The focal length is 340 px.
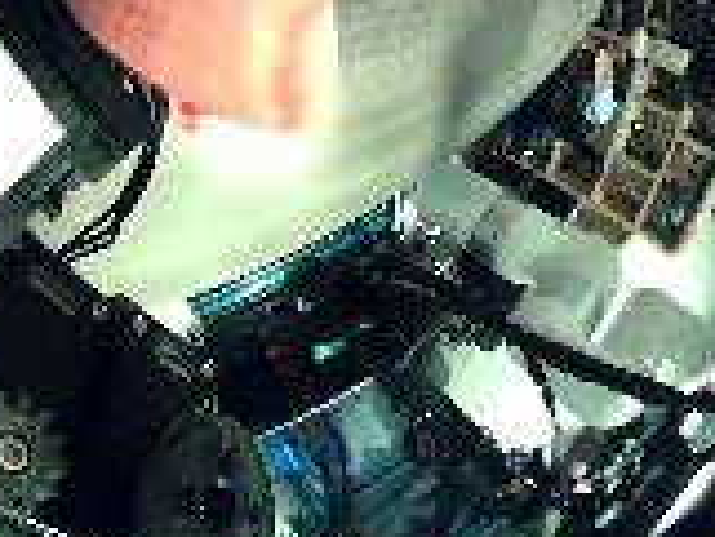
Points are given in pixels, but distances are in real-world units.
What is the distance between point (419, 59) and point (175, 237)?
23.1cm

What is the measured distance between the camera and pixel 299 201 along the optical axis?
0.857 ft

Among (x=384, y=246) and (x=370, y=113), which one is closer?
(x=370, y=113)

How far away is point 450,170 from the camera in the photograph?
487 mm

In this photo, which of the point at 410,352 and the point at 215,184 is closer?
the point at 215,184

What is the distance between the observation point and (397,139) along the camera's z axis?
0.29 m

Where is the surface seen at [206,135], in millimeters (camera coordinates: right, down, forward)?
(-84, -73, 169)

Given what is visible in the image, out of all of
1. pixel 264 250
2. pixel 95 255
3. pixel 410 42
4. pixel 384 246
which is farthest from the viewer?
pixel 384 246

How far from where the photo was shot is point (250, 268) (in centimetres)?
28.4

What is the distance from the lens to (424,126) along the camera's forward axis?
0.30 m

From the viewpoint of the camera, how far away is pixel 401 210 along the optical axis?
0.54 metres

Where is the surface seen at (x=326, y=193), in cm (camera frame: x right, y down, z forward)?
(-2.4, -6.0, 27.4)

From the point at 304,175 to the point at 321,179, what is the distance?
0.065ft

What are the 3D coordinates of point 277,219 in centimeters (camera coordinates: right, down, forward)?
(-6.0, -3.6, 26.0)

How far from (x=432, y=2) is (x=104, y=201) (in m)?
0.28

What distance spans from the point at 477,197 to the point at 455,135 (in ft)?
0.43

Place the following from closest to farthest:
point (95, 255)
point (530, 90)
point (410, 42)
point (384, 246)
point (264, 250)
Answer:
1. point (95, 255)
2. point (410, 42)
3. point (264, 250)
4. point (530, 90)
5. point (384, 246)

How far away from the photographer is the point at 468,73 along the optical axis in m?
0.30

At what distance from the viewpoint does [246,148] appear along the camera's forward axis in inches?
7.63

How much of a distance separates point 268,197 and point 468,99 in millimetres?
234

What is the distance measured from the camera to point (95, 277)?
0.636 ft

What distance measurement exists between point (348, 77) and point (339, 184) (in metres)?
0.09

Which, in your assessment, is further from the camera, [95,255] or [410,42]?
[410,42]
